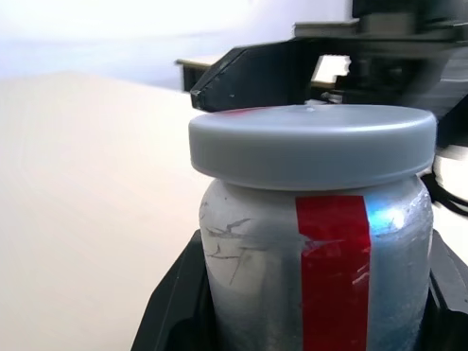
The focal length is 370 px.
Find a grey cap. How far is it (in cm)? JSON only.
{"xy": [312, 145], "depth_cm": 7.0}
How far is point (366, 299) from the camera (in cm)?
7.7
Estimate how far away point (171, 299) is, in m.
0.088
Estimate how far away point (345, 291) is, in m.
0.075
